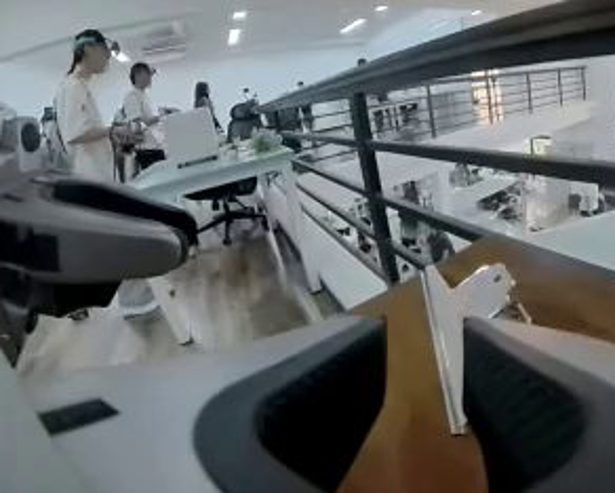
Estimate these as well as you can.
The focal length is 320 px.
Give the pixel coordinates of the clip.
(447, 336)
